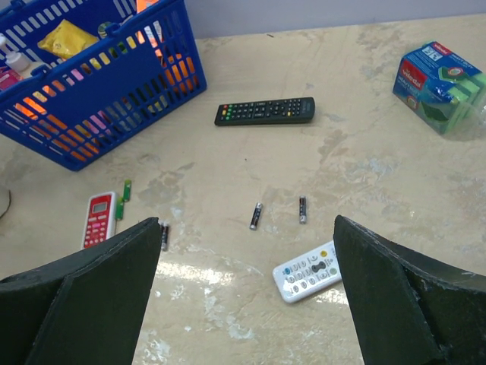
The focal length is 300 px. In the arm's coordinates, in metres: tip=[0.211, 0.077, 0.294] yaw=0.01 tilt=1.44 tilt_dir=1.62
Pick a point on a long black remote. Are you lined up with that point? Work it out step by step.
Long black remote: pixel (285, 110)
Spot straight below the gripper: (300, 314)
Offset right in the image ~ 0.005 m (measured in the arm's xy plane; from this camera angle, the point appears left of the landing spot)
Offset up in the image ~ 0.327 m
Image right, in the arm's axes = (cos(yaw), sin(yaw)) = (cos(0.01), sin(0.01)) = (1.000, 0.010)
Image up, in the arm's axes = (-sin(yaw), cos(yaw)) = (-0.010, 1.000)
Move = offset right * image right + offset up * image up = 0.005 * (1.000, 0.010) + 0.327 * (-0.010, 1.000) = (0.002, 0.327) m
Target = tip + move = (0.211, 0.077) + (0.002, 0.327) = (0.213, 0.404) m
Distance to move = sqrt(0.002**2 + 0.327**2) = 0.327 m
Lined up (within 0.02 m)? 0.327 >= 0.02, so no
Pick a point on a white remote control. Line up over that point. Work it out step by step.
White remote control: pixel (311, 271)
Spot straight below the gripper: (300, 314)
Offset right in the image ~ 0.020 m
Offset up in the image ~ 0.047 m
Image right, in the arm's axes = (cos(yaw), sin(yaw)) = (cos(0.01), sin(0.01)) = (1.000, 0.010)
Image up, in the arm's axes = (-sin(yaw), cos(yaw)) = (-0.010, 1.000)
Move = offset right * image right + offset up * image up = 0.020 * (1.000, 0.010) + 0.047 * (-0.010, 1.000) = (0.020, 0.047) m
Target = tip + move = (0.211, 0.077) + (0.020, 0.047) = (0.231, 0.124) m
Distance to move = sqrt(0.020**2 + 0.047**2) = 0.051 m
Already lined up (within 0.02 m)? 0.051 >= 0.02, so no
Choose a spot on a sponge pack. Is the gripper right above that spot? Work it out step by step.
Sponge pack: pixel (441, 87)
Spot straight below the gripper: (300, 314)
Offset right in the image ~ 0.230 m
Offset up in the image ~ 0.278 m
Image right, in the arm's axes = (cos(yaw), sin(yaw)) = (cos(0.01), sin(0.01)) = (1.000, 0.010)
Image up, in the arm's axes = (-sin(yaw), cos(yaw)) = (-0.010, 1.000)
Move = offset right * image right + offset up * image up = 0.230 * (1.000, 0.010) + 0.278 * (-0.010, 1.000) = (0.227, 0.280) m
Target = tip + move = (0.211, 0.077) + (0.227, 0.280) = (0.438, 0.357) m
Distance to move = sqrt(0.227**2 + 0.280**2) = 0.360 m
Lined up (within 0.02 m)? 0.360 >= 0.02, so no
